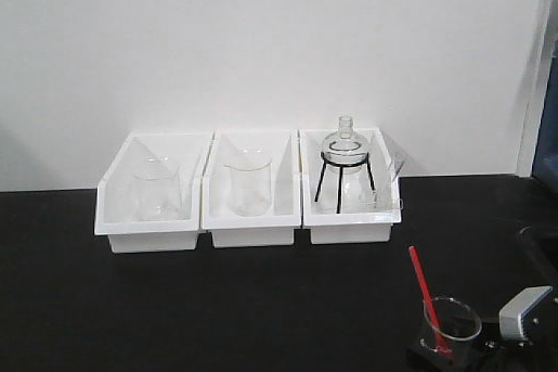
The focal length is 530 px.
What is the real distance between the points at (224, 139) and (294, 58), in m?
0.20
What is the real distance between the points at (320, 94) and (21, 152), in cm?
56.8
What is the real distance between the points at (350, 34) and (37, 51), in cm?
54.6
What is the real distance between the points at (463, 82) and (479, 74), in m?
0.03
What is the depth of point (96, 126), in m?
0.99
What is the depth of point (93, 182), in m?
1.04
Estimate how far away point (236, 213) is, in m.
0.96
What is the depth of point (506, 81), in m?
1.01
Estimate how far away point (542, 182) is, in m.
1.04
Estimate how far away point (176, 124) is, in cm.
99.3
